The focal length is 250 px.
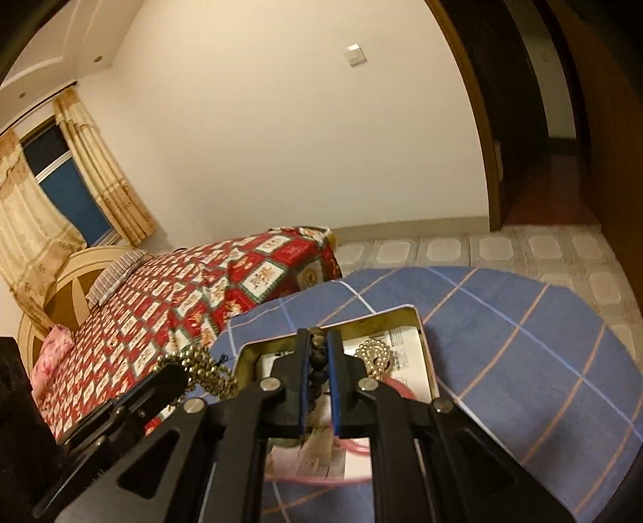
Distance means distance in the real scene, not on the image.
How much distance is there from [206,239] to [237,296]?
2123mm

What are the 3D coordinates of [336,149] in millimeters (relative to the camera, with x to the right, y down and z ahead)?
(122, -668, 1188)

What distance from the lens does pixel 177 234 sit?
2.107 meters

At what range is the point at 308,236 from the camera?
1.919 feet

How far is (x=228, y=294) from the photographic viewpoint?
1.531 feet

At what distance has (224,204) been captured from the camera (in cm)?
185.6

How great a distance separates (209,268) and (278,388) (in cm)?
62.8

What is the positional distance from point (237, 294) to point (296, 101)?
113.2cm

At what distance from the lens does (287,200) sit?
1.582 meters

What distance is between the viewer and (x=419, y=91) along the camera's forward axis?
0.795m

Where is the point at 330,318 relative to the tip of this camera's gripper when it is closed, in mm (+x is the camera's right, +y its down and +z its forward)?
(20, 17, 173)

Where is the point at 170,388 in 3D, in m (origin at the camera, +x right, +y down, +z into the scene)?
(-0.081, 0.064, 0.111)

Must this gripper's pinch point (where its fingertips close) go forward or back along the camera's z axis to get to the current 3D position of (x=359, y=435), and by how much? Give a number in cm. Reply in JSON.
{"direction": "back", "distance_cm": 6.3}

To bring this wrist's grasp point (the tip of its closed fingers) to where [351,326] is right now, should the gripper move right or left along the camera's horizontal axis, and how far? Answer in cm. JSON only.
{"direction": "right", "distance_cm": 3.7}

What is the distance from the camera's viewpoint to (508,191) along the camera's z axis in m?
1.257

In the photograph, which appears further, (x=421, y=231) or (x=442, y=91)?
(x=421, y=231)

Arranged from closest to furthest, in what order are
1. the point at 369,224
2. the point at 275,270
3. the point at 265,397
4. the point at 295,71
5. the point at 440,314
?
the point at 265,397 < the point at 440,314 < the point at 275,270 < the point at 295,71 < the point at 369,224

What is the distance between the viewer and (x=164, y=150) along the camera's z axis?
166.7 cm

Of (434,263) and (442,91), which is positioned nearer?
(442,91)

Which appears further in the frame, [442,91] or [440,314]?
[442,91]

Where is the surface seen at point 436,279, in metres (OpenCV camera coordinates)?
(0.148, 0.006, 0.271)

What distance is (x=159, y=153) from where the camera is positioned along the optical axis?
1.717 metres

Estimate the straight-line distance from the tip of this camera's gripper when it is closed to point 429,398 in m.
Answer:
0.128

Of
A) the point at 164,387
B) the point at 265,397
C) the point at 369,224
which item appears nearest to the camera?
the point at 265,397

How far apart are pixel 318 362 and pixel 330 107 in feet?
4.199

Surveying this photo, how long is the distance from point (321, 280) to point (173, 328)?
348 millimetres

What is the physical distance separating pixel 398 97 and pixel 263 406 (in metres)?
1.231
